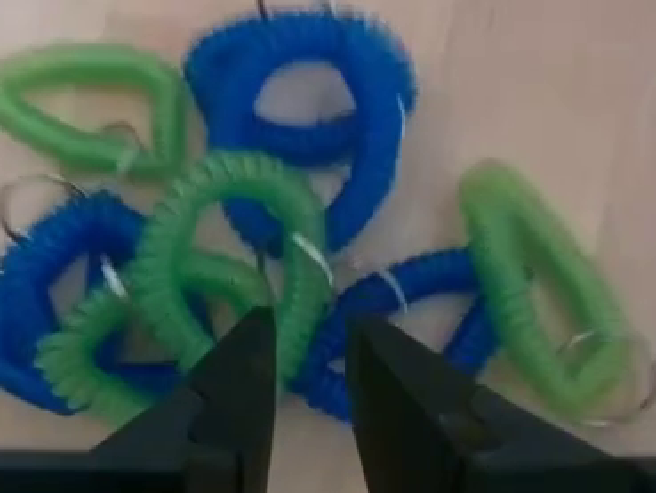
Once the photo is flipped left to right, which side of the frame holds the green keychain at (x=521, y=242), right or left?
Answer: Left
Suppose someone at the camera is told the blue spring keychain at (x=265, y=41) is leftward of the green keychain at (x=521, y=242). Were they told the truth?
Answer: Yes
